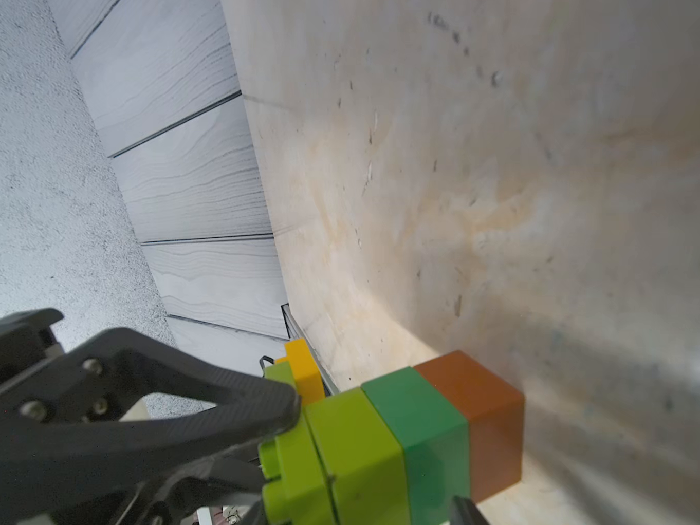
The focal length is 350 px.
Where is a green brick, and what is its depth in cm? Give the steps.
Position in the image: (360, 450)
Edges: (329, 486), (403, 464)
Size in the image = √((403 − 329)² + (486 − 464)²) = 77 px
Physical size ≈ 1.8 cm
Distance from the camera = focal length × physical size ÷ size in the image = 350 × 1.8 ÷ 77 = 8.2 cm
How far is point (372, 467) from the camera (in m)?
0.08
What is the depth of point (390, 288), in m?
0.16
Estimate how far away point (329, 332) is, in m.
0.33
